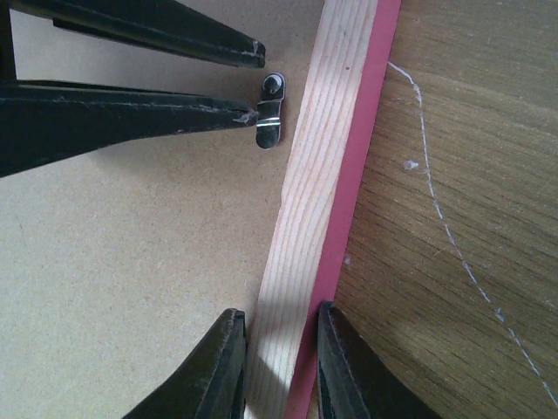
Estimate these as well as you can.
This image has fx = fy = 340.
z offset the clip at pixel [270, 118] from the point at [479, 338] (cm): 2.4
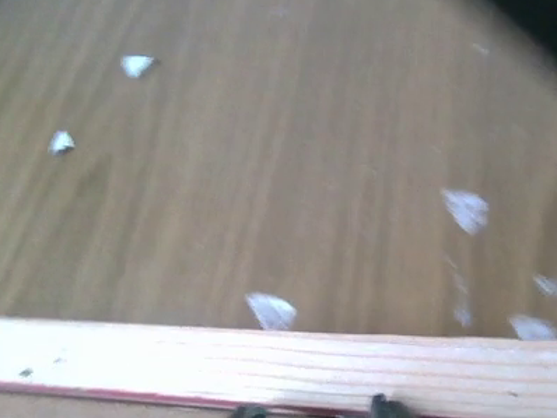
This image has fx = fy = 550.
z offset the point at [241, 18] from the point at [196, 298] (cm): 5.3
